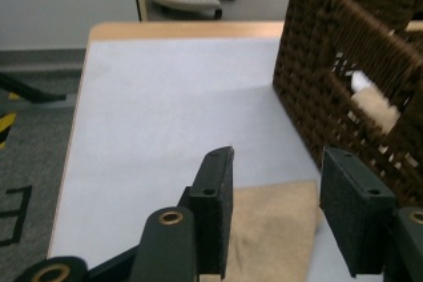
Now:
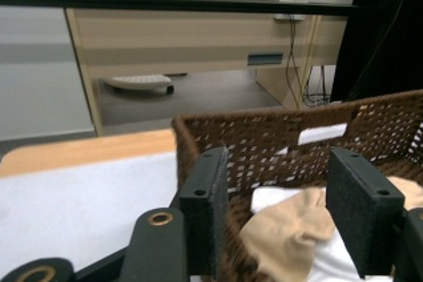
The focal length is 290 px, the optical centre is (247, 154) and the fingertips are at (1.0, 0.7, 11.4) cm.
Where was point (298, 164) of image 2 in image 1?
[402, 53]
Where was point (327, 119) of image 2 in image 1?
out of view
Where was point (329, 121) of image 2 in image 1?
out of view
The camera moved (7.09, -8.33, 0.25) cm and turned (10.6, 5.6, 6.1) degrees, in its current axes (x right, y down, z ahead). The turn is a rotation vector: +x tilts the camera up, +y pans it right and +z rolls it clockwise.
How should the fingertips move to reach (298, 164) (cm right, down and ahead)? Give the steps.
Match in image 1: (402, 53)
Lens distortion: small
With the camera's turn undone = (402, 53) rotated by (-10.6, -5.6, -6.1) degrees = (353, 100)
Shift in y = 100 − 164 = -64 px
Pixels from centre = 100 − 154 = -54 px
Depth = (focal length × move down − pixels from centre × move ahead) ÷ shift = (290 × (-8.33) − (-54) × 0.25) ÷ (-64) = (-2415.7 − (-13.5)) ÷ (-64) = -2402.2 ÷ (-64) = 37.5 cm
Right of the camera = (x − centre x) × depth ÷ focal length = (298 − 247) × 37.5 ÷ 290 = 6.6 cm
Down from the camera = (y − centre y) × depth ÷ focal length = (164 − 154) × 37.5 ÷ 290 = 1.3 cm
From the fingertips = (right, down, depth) − fingertips = (6.6, 1.3, 37.5) − (1.0, 0.7, 11.4) = (5.6, 0.6, 26.1) cm
Between the fingers? no
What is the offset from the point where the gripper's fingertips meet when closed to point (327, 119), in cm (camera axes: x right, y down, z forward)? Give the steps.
Match in image 1: out of view, so can't triangulate
Estimated depth ≈ 35.8 cm
Right of the camera = (x − centre x) × depth ÷ focal length = (327 − 247) × 35.8 ÷ 290 = 9.9 cm
Down from the camera = (y − centre y) × depth ÷ focal length = (119 − 154) × 35.8 ÷ 290 = -4.3 cm
From the fingertips = (right, down, depth) − fingertips = (9.9, -4.3, 35.8) − (1.0, 0.7, 11.4) = (8.9, -5.0, 24.4) cm
Between the fingers? no
